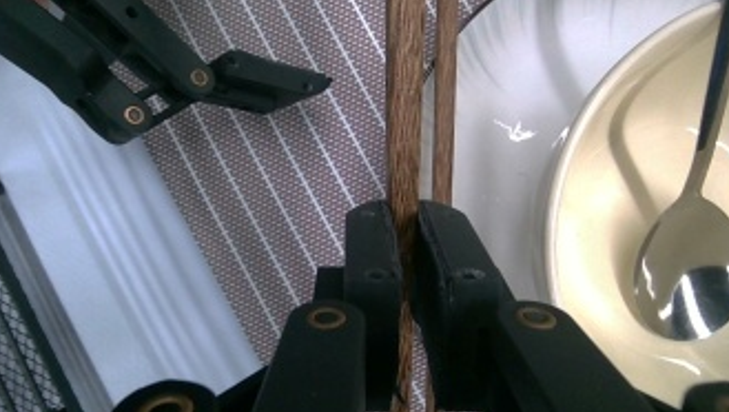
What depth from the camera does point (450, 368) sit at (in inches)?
2.99

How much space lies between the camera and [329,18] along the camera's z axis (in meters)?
0.19

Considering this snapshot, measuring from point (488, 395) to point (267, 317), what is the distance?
13.3cm

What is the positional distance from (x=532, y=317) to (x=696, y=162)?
103 millimetres

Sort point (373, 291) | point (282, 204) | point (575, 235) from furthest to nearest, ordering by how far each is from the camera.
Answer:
point (282, 204)
point (575, 235)
point (373, 291)

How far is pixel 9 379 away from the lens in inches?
7.38

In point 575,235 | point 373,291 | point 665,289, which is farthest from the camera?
point 575,235

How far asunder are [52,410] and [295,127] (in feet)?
0.44

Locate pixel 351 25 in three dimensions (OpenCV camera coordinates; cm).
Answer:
(-0.5, -7.2, 19.2)

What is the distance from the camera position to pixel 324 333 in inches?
2.63

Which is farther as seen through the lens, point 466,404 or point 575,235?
point 575,235

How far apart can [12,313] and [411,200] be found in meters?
0.16

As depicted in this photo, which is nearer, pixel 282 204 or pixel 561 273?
pixel 561 273

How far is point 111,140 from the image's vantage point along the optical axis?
0.14 meters

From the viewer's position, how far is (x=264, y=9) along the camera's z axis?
193 millimetres

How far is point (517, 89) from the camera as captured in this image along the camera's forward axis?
0.585ft

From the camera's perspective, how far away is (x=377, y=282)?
0.247ft

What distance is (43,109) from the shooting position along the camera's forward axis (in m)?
0.20

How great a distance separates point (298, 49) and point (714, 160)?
155 mm

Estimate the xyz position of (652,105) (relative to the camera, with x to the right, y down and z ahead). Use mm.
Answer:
(95, -33, 158)

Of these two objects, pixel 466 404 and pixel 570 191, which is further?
pixel 570 191

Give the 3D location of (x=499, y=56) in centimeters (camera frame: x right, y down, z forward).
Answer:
(4.8, -5.3, 17.3)

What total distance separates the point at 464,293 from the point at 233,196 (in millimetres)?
139
